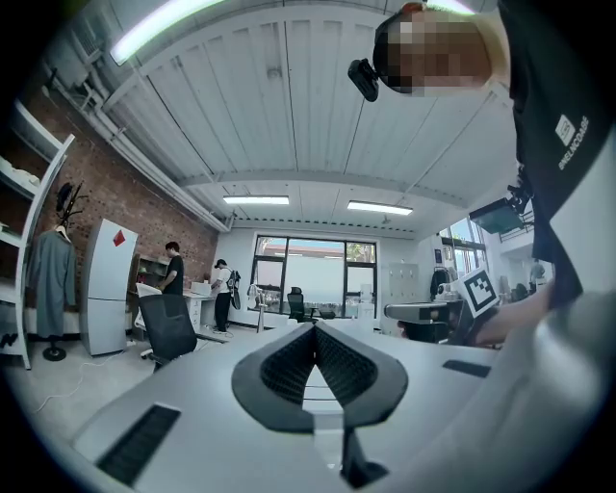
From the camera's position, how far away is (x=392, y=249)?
376.4cm

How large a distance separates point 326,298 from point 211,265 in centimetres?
327.5

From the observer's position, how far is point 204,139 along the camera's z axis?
1424mm

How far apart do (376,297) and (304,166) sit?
3516 millimetres

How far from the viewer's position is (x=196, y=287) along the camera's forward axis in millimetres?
2769

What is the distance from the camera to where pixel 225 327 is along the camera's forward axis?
105.39 inches

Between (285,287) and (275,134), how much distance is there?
132.84 inches

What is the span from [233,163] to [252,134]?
66.3 cm

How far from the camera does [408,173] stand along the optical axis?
1847mm

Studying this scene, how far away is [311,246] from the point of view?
13.442 feet

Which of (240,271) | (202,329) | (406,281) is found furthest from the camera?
(240,271)

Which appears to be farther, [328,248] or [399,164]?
[328,248]

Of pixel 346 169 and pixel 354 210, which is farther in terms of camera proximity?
pixel 354 210

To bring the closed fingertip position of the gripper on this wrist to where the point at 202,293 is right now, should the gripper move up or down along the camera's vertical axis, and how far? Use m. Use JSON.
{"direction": "down", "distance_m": 0.949}

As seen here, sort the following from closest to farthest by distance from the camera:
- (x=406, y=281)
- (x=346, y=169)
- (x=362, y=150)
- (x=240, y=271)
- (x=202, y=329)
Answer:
(x=362, y=150) < (x=346, y=169) < (x=202, y=329) < (x=406, y=281) < (x=240, y=271)

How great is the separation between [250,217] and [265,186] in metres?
1.544

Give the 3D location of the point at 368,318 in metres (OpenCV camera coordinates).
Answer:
(1.295, 1.555, 2.937)

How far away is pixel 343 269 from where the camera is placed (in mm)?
3905

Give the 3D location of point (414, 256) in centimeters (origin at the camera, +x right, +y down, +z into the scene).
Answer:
(302.3, 23.1, 369.0)

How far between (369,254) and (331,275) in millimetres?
1244

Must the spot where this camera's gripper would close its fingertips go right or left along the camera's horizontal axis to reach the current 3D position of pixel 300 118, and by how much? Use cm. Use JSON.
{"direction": "left", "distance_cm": 11.0}

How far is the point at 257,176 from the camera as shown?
2.075 meters

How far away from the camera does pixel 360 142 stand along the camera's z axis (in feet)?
4.985

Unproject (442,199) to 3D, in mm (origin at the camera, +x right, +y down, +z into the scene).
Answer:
(2336, -866, 1974)

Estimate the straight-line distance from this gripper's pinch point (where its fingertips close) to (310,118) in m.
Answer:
1.885

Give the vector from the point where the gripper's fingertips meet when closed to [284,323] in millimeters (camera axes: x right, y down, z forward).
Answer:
(-639, 1785, 3219)

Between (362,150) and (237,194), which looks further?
(237,194)
